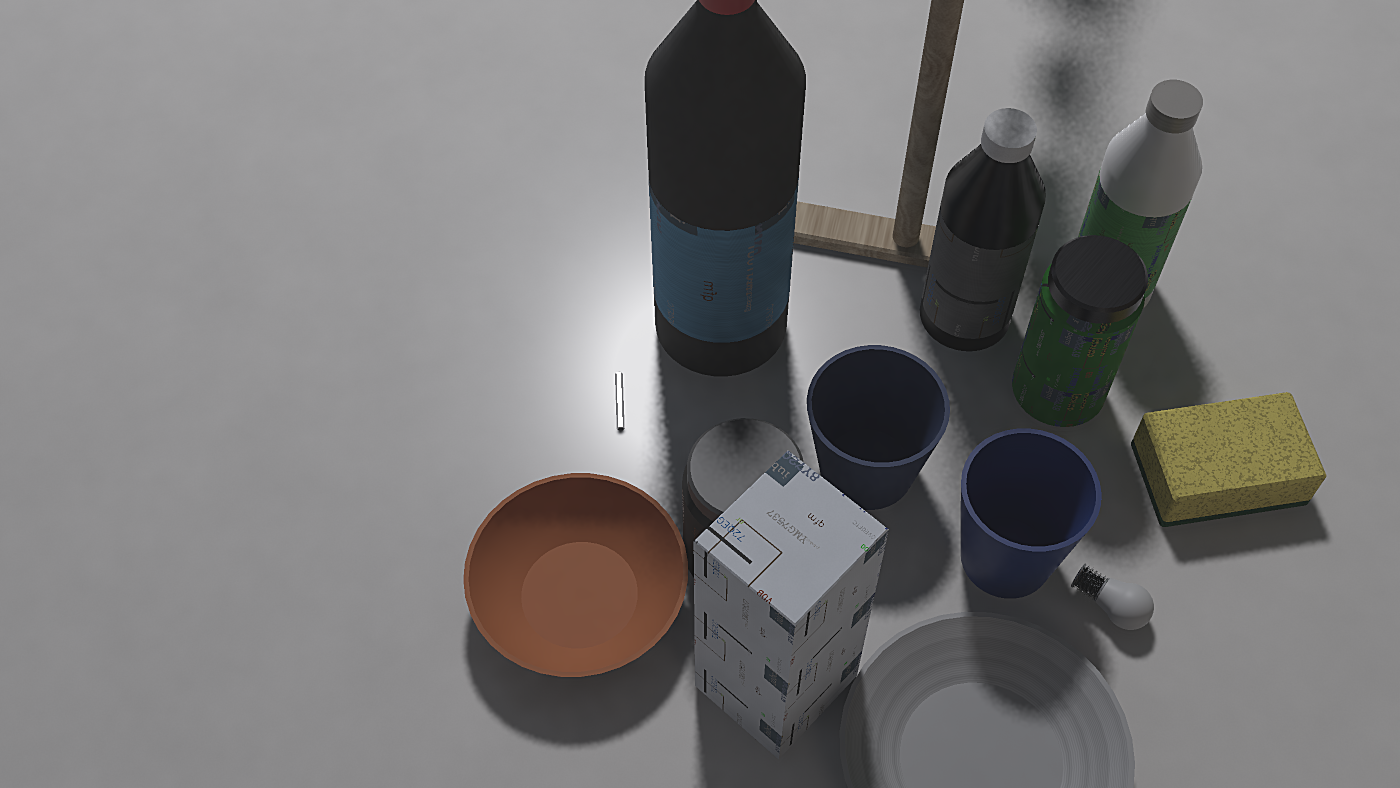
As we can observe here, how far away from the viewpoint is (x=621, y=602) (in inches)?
37.61

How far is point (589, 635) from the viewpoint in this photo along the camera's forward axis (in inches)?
37.17

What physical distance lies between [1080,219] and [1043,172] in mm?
47

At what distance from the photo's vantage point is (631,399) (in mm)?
1035

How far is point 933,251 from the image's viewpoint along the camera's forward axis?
1.007m

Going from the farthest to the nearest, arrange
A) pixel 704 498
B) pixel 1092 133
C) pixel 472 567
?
pixel 1092 133
pixel 472 567
pixel 704 498

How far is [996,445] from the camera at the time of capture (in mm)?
923

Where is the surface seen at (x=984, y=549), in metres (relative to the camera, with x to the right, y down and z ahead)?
(0.161, 0.088, 0.908)

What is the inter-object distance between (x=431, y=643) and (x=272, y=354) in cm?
23.8

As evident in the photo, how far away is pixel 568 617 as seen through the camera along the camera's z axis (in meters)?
0.950

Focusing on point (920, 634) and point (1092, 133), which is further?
point (1092, 133)

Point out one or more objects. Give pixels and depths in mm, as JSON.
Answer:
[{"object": "cup", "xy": [1023, 509], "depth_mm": 974}]

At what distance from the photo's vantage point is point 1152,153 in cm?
94.6

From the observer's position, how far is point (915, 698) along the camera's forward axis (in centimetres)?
92.1

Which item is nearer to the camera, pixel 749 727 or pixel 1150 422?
pixel 749 727

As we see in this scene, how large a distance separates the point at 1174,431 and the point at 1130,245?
120 millimetres

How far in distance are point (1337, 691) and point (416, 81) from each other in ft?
2.457

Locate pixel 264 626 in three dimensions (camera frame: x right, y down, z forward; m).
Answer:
(-0.259, 0.138, 0.952)
